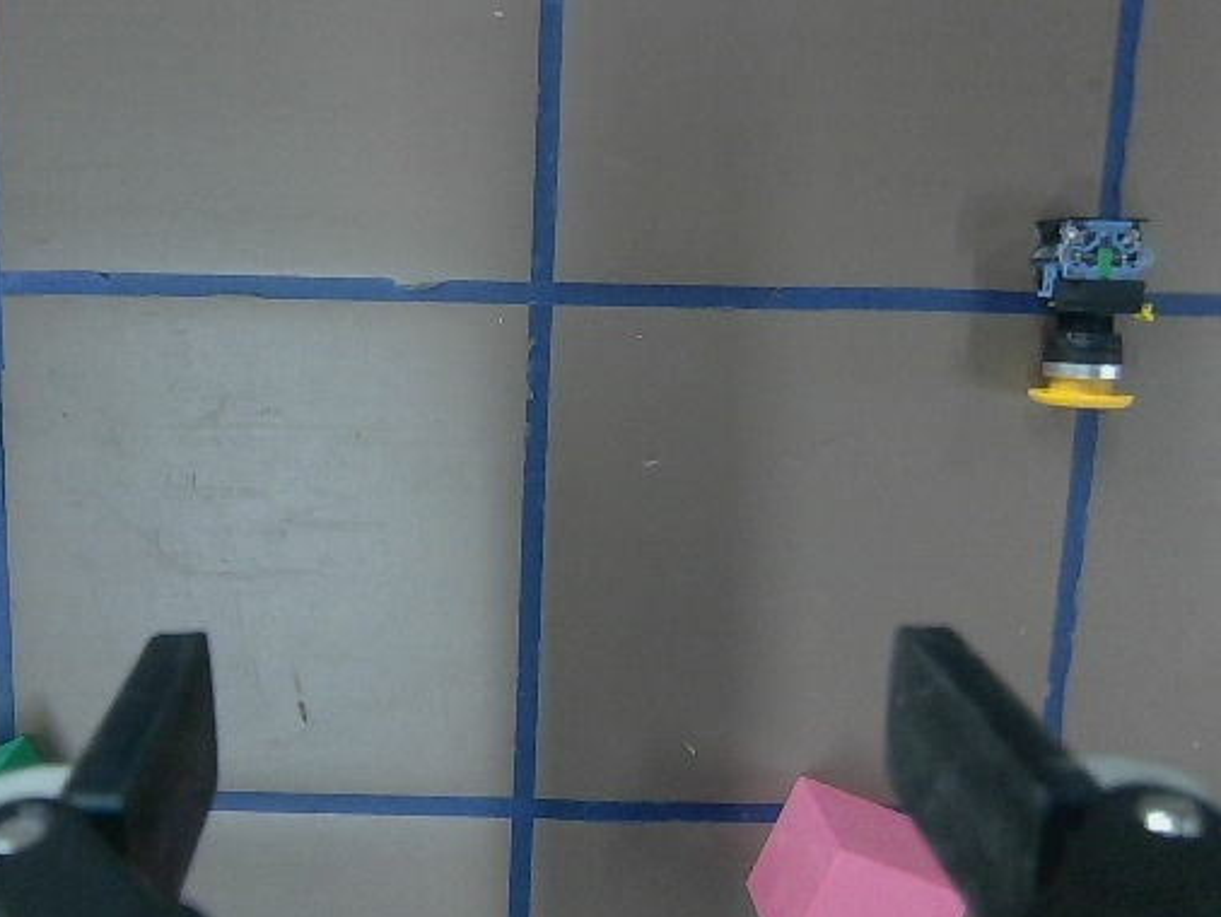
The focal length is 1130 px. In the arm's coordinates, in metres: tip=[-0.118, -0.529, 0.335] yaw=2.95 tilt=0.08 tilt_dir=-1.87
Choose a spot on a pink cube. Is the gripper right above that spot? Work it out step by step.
Pink cube: pixel (848, 884)
Spot straight below the gripper: (507, 373)
Error right in the image ≈ 0.134 m
Error up in the image ≈ -0.201 m
Image right, in the arm's axes = (cos(yaw), sin(yaw)) = (cos(2.95), sin(2.95)) = (-0.982, 0.190)
Image up, in the arm's axes = (-sin(yaw), cos(yaw)) = (-0.190, -0.982)
Move = error right × image right + error up × image up = 0.134 × (-0.982, 0.190) + (-0.201) × (-0.190, -0.982) = (-0.093, 0.223) m
Goal = tip + move = (-0.118, -0.529) + (-0.093, 0.223) = (-0.211, -0.306) m
Distance to move = √((-0.093)² + 0.223²) = 0.242 m
Lined up (within 0.02 m)? 0.242 ≥ 0.02, so no
